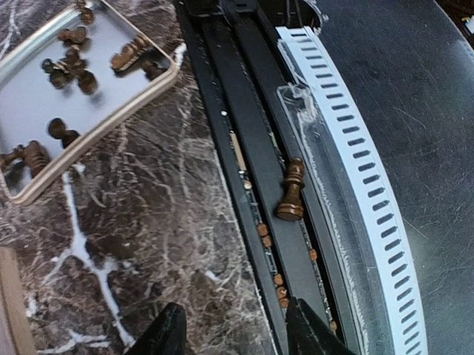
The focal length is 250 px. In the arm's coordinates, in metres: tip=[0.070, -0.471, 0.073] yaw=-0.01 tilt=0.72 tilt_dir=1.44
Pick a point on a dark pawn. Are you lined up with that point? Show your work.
Dark pawn: at (290, 210)
Spot straight below the gripper: (226, 291)
Offset right in the picture ~ 0.041 m
Offset up in the picture ~ 0.050 m
Picture right, in the arm's axes = (cos(yaw), sin(yaw)) = (cos(-0.01), sin(-0.01)) = (1.000, -0.010)
Picture up, in the arm's axes = (-sin(yaw), cos(yaw)) = (0.010, 1.000)
Move = offset right * picture right + offset up * picture up = 0.041 * (1.000, -0.010) + 0.050 * (0.010, 1.000) = (0.042, 0.050) m
New position = tip + move = (0.070, -0.471) + (0.042, 0.050) = (0.112, -0.421) m
Length of the move = sqrt(0.042**2 + 0.050**2) = 0.065 m
Lined up (within 0.02 m)? 0.065 >= 0.02, so no
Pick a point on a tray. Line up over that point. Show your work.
Tray: at (30, 101)
Spot straight below the gripper: (226, 291)
Offset right in the picture ~ -0.180 m
Offset up in the picture ~ 0.147 m
Picture right, in the arm's axes = (cos(yaw), sin(yaw)) = (cos(-0.01), sin(-0.01)) = (1.000, -0.010)
Picture up, in the arm's axes = (-sin(yaw), cos(yaw)) = (0.010, 1.000)
Move = offset right * picture right + offset up * picture up = -0.180 * (1.000, -0.010) + 0.147 * (0.010, 1.000) = (-0.179, 0.149) m
New position = tip + move = (0.070, -0.471) + (-0.179, 0.149) = (-0.109, -0.322) m
Length of the move = sqrt((-0.179)**2 + 0.149**2) = 0.233 m
Lined up already (within 0.02 m)? 0.233 >= 0.02, so no
